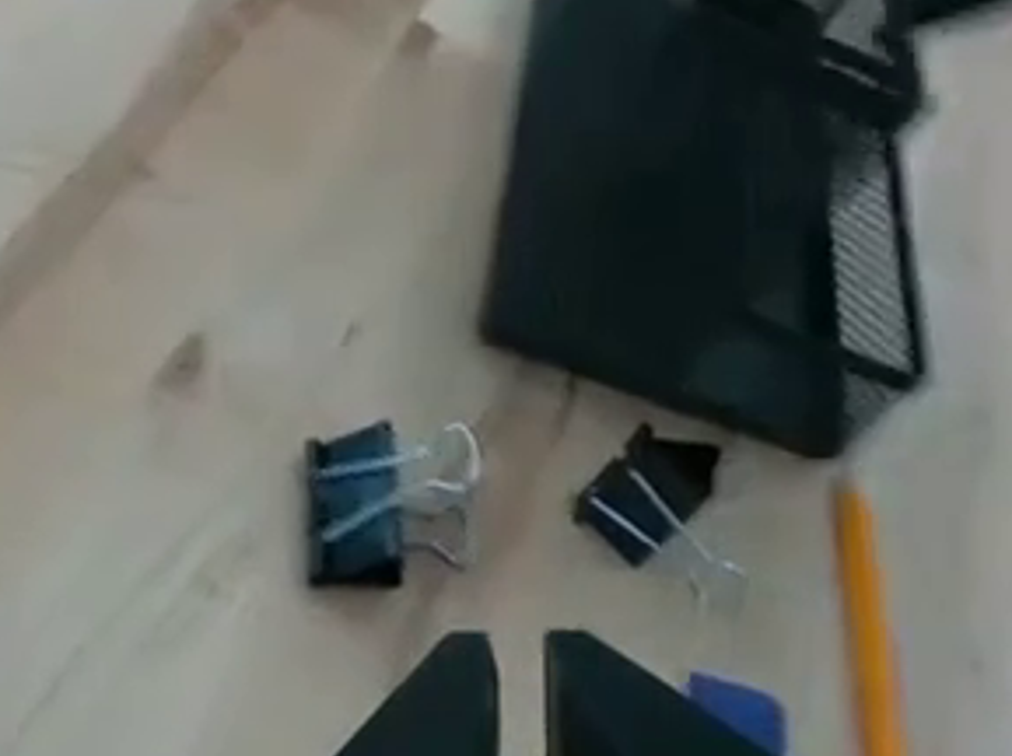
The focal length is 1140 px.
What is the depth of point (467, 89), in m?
0.334
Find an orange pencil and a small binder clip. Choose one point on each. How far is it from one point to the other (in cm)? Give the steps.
Orange pencil: at (856, 523), depth ≈ 29.2 cm
Small binder clip: at (365, 502), depth ≈ 23.7 cm
Difference across the image ≈ 12.4 cm
Depth difference = 29.2 − 23.7 = 5.5 cm
Total distance = √(difference across the image² + depth difference²) = √(12.4² + 5.5²) = 13.6 cm
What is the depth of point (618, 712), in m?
0.086
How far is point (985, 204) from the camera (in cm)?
39.8
